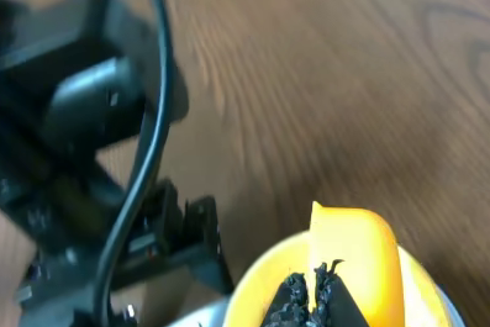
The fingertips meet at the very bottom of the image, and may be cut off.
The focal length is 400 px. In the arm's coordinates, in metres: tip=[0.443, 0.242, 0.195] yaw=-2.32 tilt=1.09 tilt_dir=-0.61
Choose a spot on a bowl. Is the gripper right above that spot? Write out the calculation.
Bowl: at (256, 306)
Where the gripper would land: below the picture
Offset right in the picture ≈ -0.060 m
Offset up in the picture ≈ 0.047 m
Picture right, in the arm's axes = (cos(yaw), sin(yaw)) = (cos(-2.32), sin(-2.32)) = (-0.681, -0.732)
Picture up, in the arm's axes = (-sin(yaw), cos(yaw)) = (0.732, -0.681)
Move = offset right * picture right + offset up * picture up = -0.060 * (-0.681, -0.732) + 0.047 * (0.732, -0.681) = (0.075, 0.012) m
New position = tip + move = (0.443, 0.242) + (0.075, 0.012) = (0.518, 0.254) m
Distance to move = sqrt(0.075^2 + 0.012^2) = 0.076 m
Lined up (within 0.02 m)? 0.076 >= 0.02, so no
